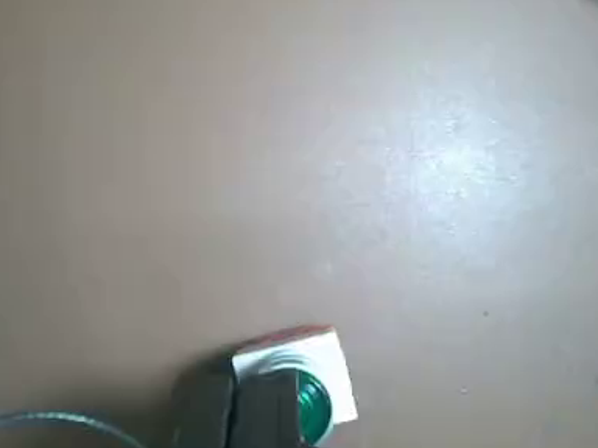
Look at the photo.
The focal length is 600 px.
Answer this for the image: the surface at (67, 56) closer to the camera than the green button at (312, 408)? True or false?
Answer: false
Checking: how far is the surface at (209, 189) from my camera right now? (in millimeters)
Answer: around 247 mm
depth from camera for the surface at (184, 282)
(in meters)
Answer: around 0.249 m
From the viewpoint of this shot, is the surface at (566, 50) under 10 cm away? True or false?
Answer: false
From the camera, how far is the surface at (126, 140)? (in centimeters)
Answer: around 24.6 cm
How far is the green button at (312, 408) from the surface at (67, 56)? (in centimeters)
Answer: around 17.1 cm
